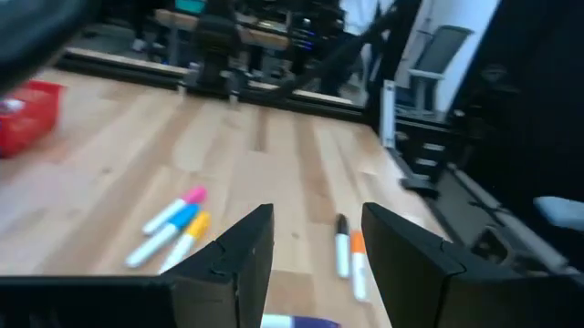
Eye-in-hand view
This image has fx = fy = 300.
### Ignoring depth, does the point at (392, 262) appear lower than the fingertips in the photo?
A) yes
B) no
A

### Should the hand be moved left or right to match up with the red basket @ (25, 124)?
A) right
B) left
B

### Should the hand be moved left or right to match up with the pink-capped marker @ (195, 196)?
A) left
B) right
A

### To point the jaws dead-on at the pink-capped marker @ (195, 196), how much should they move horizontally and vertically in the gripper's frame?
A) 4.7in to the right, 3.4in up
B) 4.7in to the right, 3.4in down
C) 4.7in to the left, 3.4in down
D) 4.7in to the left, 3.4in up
C

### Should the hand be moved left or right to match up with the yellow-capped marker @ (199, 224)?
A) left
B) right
A

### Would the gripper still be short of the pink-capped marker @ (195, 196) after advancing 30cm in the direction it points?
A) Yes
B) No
B

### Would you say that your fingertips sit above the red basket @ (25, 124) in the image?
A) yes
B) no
B

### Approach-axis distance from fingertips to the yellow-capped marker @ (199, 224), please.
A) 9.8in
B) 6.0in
B

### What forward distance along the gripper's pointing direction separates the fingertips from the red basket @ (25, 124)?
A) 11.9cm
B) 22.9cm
B

